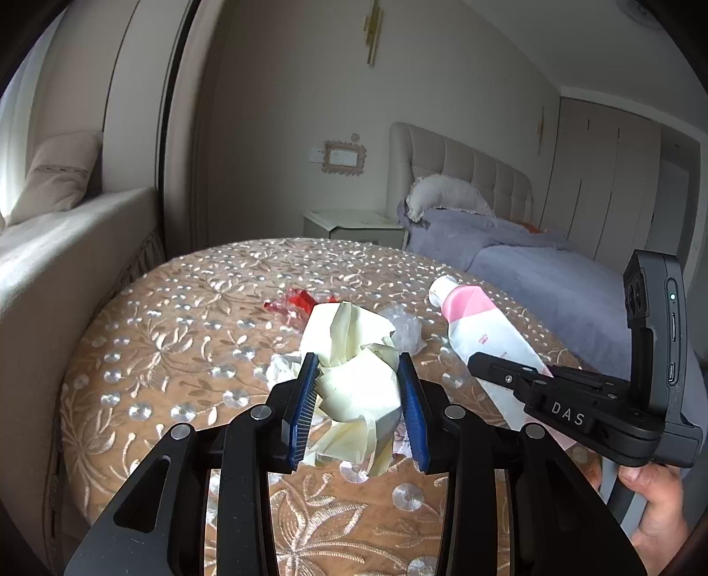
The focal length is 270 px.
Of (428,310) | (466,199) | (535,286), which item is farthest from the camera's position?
(466,199)

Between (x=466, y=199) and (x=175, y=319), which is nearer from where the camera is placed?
(x=175, y=319)

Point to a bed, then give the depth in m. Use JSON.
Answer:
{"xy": [531, 257], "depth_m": 1.118}

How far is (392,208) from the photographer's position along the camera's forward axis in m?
1.578

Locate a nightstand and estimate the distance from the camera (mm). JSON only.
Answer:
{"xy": [354, 226], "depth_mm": 1293}

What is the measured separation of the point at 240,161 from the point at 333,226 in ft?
1.988

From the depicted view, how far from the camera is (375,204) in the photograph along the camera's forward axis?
166.4 cm

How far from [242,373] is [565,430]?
26.9 cm

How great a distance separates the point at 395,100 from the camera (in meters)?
1.365

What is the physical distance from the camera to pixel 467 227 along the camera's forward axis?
1274 mm

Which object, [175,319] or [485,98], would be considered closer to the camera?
[175,319]

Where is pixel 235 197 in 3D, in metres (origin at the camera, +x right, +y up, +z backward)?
(-0.623, 0.519, -1.258)

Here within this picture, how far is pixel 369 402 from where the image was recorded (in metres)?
0.096

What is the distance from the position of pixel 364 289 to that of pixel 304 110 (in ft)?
4.124

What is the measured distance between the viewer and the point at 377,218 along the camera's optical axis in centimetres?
150.2

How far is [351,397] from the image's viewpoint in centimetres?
9.7

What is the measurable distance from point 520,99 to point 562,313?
2.402 metres

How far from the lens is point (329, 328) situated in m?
0.118

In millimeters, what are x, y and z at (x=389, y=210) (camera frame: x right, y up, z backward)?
(208, 532, -1607)

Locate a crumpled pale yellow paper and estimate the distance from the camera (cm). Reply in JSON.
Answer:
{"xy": [354, 355], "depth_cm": 11.9}

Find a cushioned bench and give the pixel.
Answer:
[53, 262]
